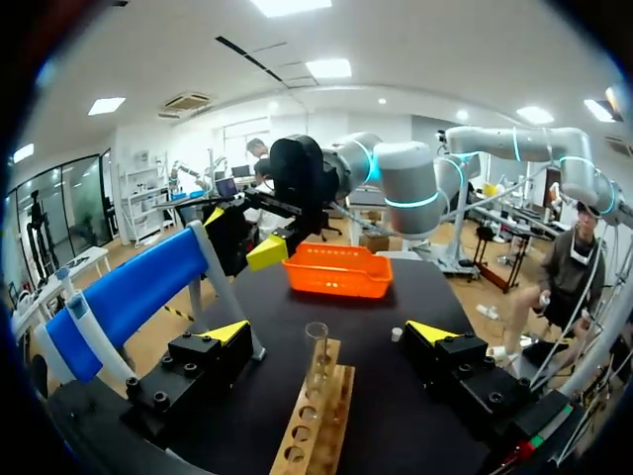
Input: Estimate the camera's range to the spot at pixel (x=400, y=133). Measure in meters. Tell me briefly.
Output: 4.48 meters or so.
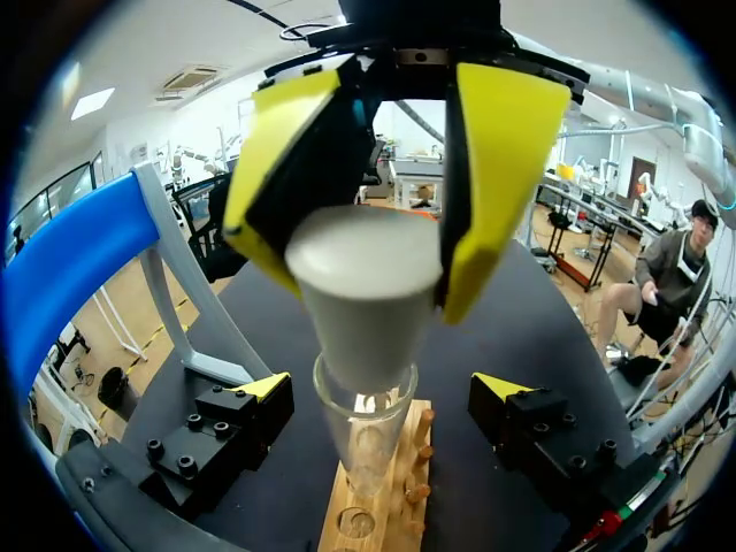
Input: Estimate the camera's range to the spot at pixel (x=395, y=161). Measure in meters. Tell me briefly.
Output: 2.13 meters or so.
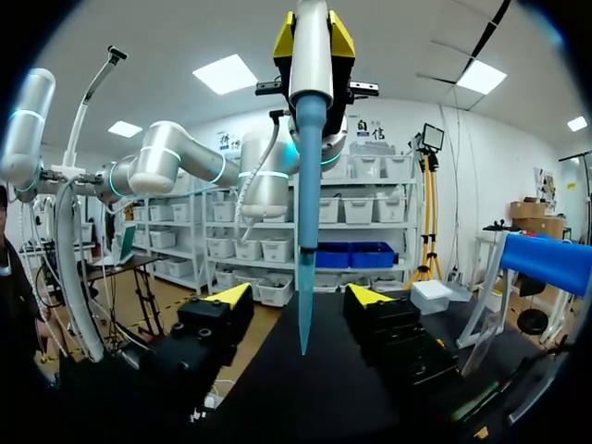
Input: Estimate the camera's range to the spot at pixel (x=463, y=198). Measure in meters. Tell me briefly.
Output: 1.94 meters or so.
